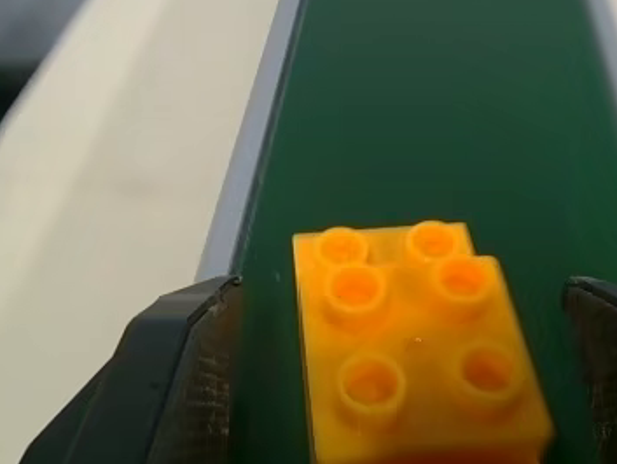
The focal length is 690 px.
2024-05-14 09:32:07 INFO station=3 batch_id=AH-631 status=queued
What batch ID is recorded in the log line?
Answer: The batch ID recorded is AH-631.
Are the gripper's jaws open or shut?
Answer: Open
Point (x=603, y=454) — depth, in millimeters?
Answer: around 93 mm
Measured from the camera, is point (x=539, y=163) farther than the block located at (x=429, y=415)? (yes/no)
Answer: yes
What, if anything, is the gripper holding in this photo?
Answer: Nothing yet
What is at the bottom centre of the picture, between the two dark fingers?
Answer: Yellow-orange studded toy bricks
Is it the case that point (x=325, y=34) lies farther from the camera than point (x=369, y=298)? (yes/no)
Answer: yes
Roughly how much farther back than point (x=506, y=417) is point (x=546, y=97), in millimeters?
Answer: around 63 mm
